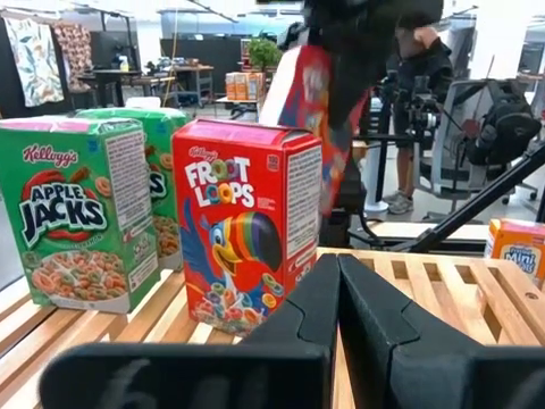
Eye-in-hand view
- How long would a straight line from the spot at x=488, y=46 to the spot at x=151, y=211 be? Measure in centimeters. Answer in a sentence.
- In the real scene, the spot at x=488, y=46 and the spot at x=151, y=211 are separated by 463.1 centimeters, point to point.
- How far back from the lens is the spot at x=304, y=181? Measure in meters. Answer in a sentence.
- The range from the camera to the spot at x=304, y=181 is 0.188 meters.
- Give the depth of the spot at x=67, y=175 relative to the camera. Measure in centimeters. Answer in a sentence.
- The estimated depth of the spot at x=67, y=175 from the camera is 22.4 centimeters.
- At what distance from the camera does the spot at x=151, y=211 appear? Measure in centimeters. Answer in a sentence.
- The distance from the camera to the spot at x=151, y=211 is 28.3 centimeters.
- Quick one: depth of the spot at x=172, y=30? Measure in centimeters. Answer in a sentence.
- The spot at x=172, y=30 lies at roughly 483.6 centimeters from the camera.
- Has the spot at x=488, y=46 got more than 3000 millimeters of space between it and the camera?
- Yes
